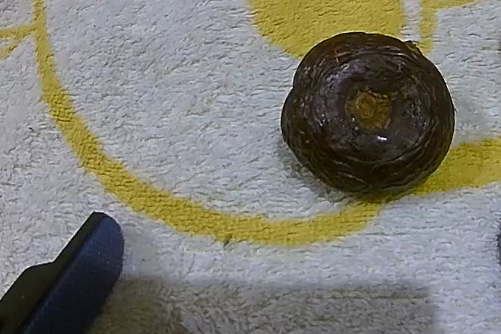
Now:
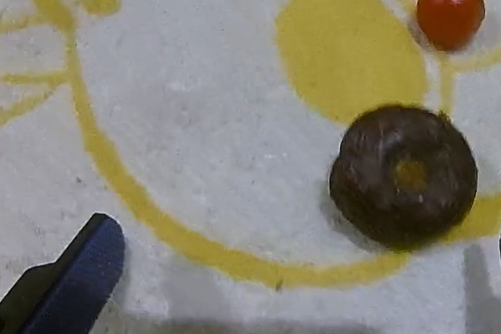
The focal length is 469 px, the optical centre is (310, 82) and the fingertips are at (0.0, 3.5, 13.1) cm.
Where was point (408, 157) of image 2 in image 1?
[367, 89]
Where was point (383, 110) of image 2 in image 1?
[340, 38]
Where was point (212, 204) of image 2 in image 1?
[162, 151]
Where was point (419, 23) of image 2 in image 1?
out of view
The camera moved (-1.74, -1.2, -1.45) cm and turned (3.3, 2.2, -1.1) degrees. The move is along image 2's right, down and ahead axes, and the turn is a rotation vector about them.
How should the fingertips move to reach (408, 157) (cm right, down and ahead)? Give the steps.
In image 1: (367, 89)
Lens distortion: small
Without the rotation = (367, 89) rotated by (-3.3, -2.2, 1.1) degrees = (349, 117)
Parallax in x = 349 − 408 = -59 px
Pixels from centre = 349 − 310 = 39 px
Depth = (focal length × move right − pixels from centre × move ahead) / parallax = (469 × (-1.74) − 39 × (-1.45)) / (-59) = (-816.06 − (-56.55)) / (-59) = -759.51 / (-59) = 12.9 cm
Right of the camera = (x − centre x) × depth / focal length = (408 − 310) × 12.9 / 469 = 2.7 cm
Down from the camera = (y − centre y) × depth / focal length = (157 − 82) × 12.9 / 469 = 2.1 cm
Offset = (right, down, depth) − fingertips = (2.7, 2.1, 12.9) − (0.0, 3.5, 13.1) = (2.7, -1.4, -0.2) cm
Would the fingertips close on that exact spot? maybe
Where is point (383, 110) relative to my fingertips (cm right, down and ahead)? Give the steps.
In image 1: (340, 38)
Lens distortion: small
Without the rotation = (340, 38) rotated by (-3.3, -2.2, 1.1) degrees = (322, 66)
Parallax in x = 322 − 383 = -61 px
Pixels from centre = 322 − 310 = 12 px
Depth = (focal length × move right − pixels from centre × move ahead) / parallax = (469 × (-1.74) − 12 × (-1.45)) / (-61) = (-816.06 − (-17.4)) / (-61) = -798.66 / (-61) = 13.1 cm
Right of the camera = (x − centre x) × depth / focal length = (383 − 310) × 13.1 / 469 = 2.0 cm
Down from the camera = (y − centre y) × depth / focal length = (110 − 82) × 13.1 / 469 = 0.8 cm
Offset = (right, down, depth) − fingertips = (2.0, 0.8, 13.1) − (0.0, 3.5, 13.1) = (2.0, -2.7, 0.0) cm
Would the fingertips close on that exact spot? no
